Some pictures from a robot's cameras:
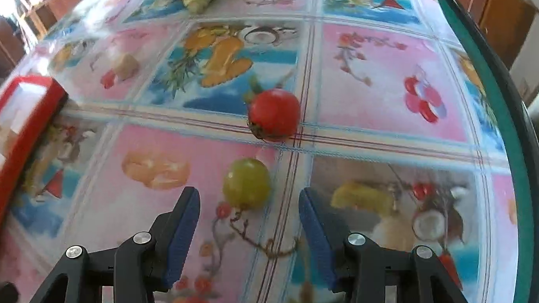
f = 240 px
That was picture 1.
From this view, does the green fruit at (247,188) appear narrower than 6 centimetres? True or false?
True.
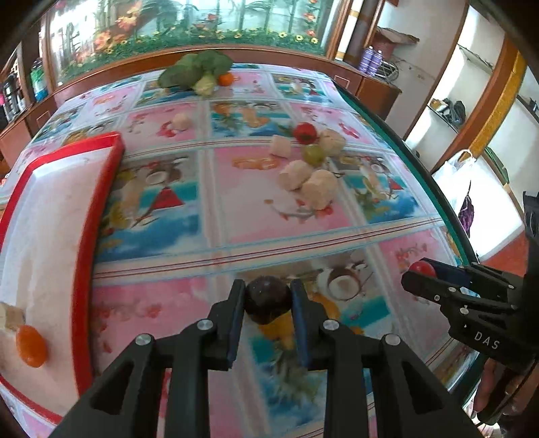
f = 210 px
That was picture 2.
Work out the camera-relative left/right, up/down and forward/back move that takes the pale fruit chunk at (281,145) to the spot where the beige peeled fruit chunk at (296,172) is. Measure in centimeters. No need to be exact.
Right 1 centimetre, down 4 centimetres, back 2 centimetres.
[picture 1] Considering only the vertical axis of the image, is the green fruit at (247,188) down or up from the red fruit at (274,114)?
Down.
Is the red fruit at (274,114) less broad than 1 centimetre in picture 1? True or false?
False.
